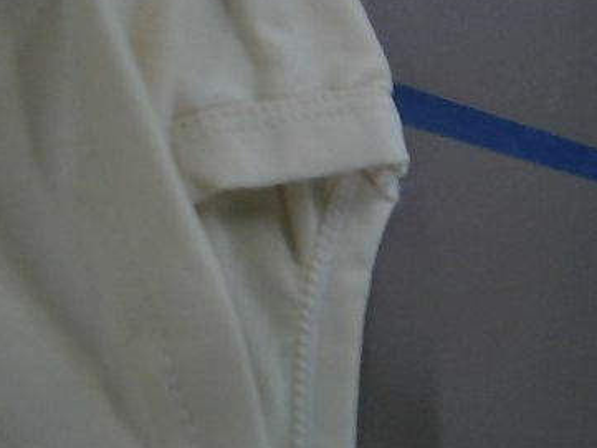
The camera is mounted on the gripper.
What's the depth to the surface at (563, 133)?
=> 21.2 cm
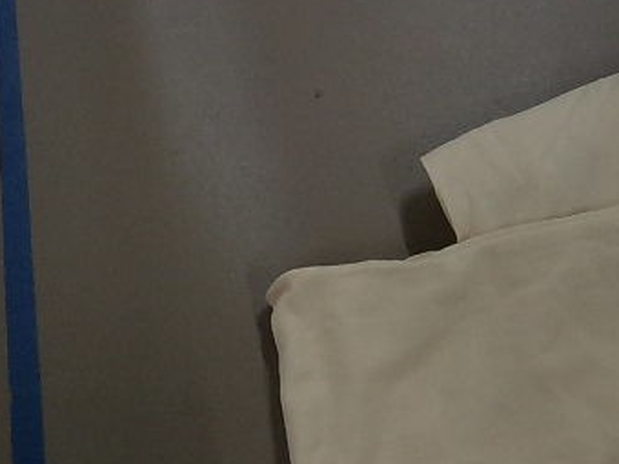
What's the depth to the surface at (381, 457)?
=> 27.4 cm
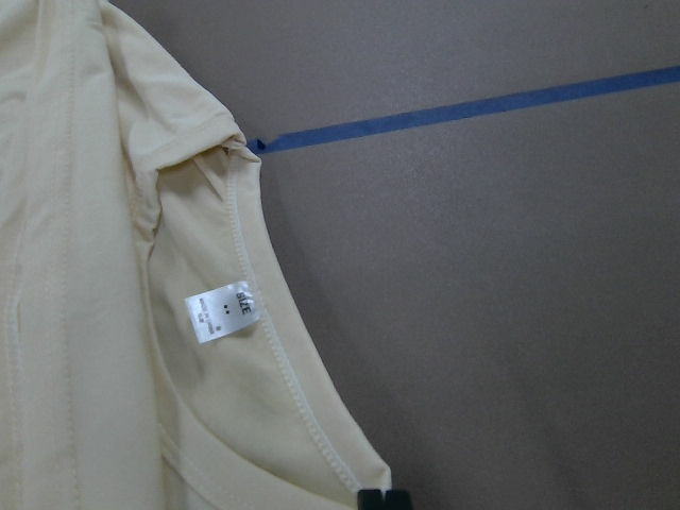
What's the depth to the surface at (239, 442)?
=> 18.9 cm
